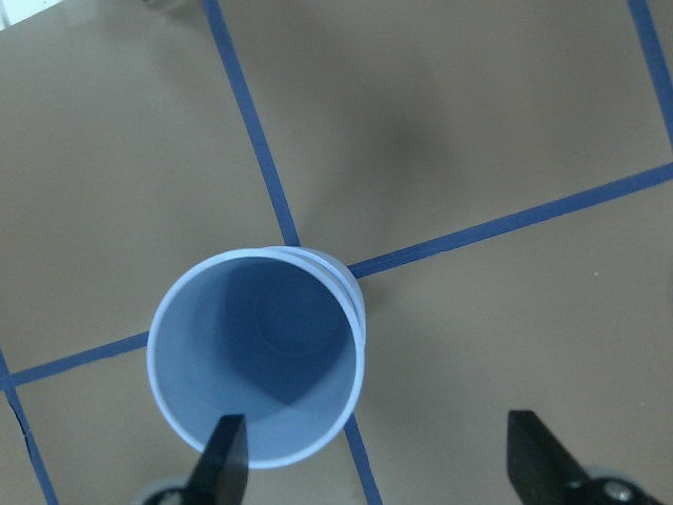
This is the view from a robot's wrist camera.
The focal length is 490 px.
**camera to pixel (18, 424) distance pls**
367 millimeters

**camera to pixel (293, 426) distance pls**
221 millimeters

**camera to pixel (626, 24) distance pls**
284 millimeters

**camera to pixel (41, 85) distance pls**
338 millimeters

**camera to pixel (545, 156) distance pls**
297 millimeters

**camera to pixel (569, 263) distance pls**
301 millimeters

